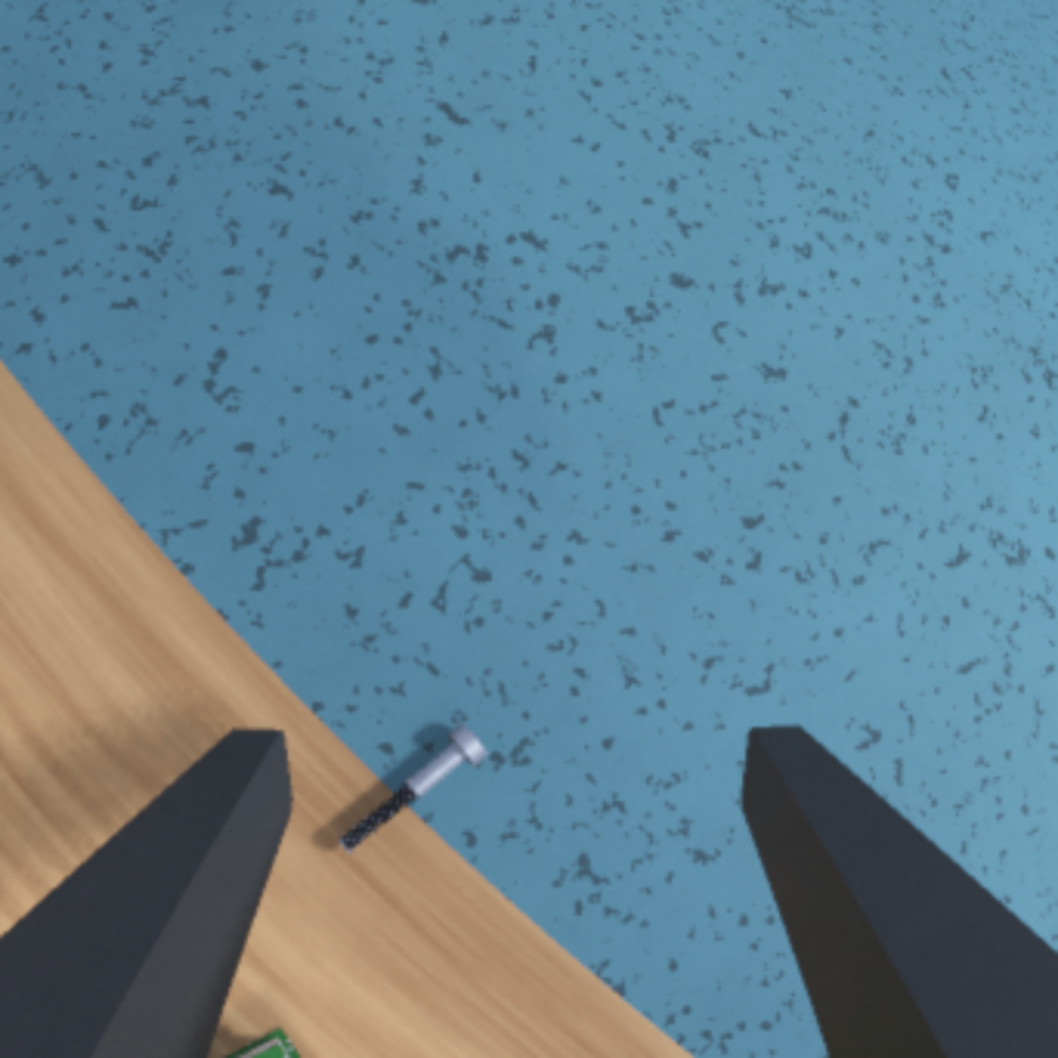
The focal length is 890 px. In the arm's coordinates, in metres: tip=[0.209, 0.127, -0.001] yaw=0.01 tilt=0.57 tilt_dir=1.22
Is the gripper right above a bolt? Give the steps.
Bolt: at (419, 784)
Where the gripper would land: (445, 771)
Gap right in the picture ≈ -0.006 m
Gap up in the picture ≈ -0.002 m
Picture right, in the arm's axes = (cos(yaw), sin(yaw)) = (cos(0.01), sin(0.01)) = (1.000, 0.010)
Picture up, in the arm's axes = (-sin(yaw), cos(yaw)) = (-0.010, 1.000)
Move = gap right * picture right + gap up * picture up = -0.006 * (1.000, 0.010) + (-0.002) * (-0.010, 1.000) = (-0.006, -0.002) m
New position = tip + move = (0.209, 0.127) + (-0.006, -0.002) = (0.203, 0.125) m
Distance to move = sqrt((-0.006)^2 + (-0.002)^2) = 0.006 m
Lined up (within 0.02 m)? 0.006 < 0.02, so yes
